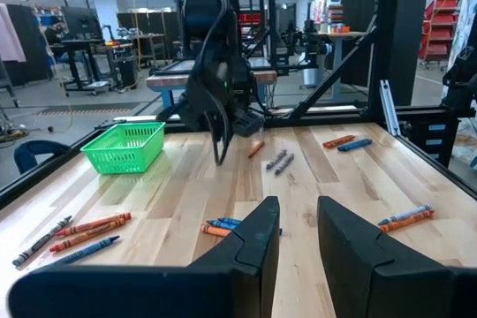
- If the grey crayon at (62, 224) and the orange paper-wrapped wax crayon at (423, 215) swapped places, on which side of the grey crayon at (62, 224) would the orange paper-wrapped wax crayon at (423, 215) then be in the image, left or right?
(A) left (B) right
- (A)
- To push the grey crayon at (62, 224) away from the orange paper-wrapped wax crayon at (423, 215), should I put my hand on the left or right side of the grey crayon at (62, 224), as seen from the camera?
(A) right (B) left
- (A)
